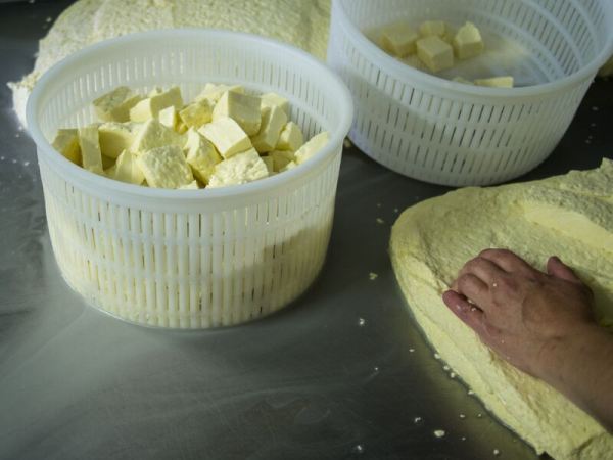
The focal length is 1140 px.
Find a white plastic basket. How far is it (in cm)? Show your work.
Position in the image: (190, 226)
Opposite edges: (89, 300), (307, 54)
Span in pixels = √((307 - 89)² + (300 - 54)²) = 329 px
Real span ≈ 30.9 cm
Depth = focal length · real span / span in pixels = 1140 · 30.9 / 329 = 107.1 cm
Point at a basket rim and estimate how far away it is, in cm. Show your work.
Position in the image: (191, 193)
Opposite edges: (29, 120), (350, 117)
Span in pixels = √((350 - 29)² + (120 - 117)²) = 321 px
Real span ≈ 29.1 cm
Depth = focal length · real span / span in pixels = 1140 · 29.1 / 321 = 103.3 cm
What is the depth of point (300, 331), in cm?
111.3
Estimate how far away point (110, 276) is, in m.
1.067
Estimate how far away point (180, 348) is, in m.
1.087
